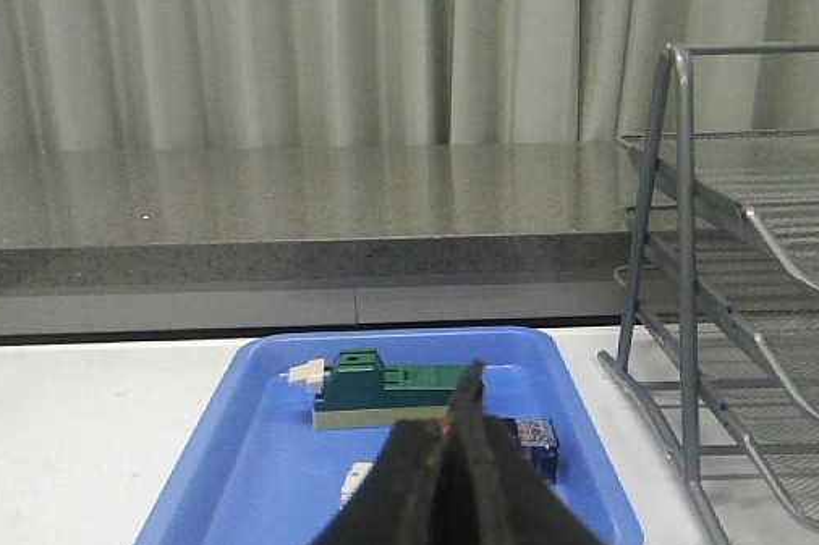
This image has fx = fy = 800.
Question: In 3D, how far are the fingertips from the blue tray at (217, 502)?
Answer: 38.9 centimeters

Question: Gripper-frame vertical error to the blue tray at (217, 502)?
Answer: down: 21.0 centimeters

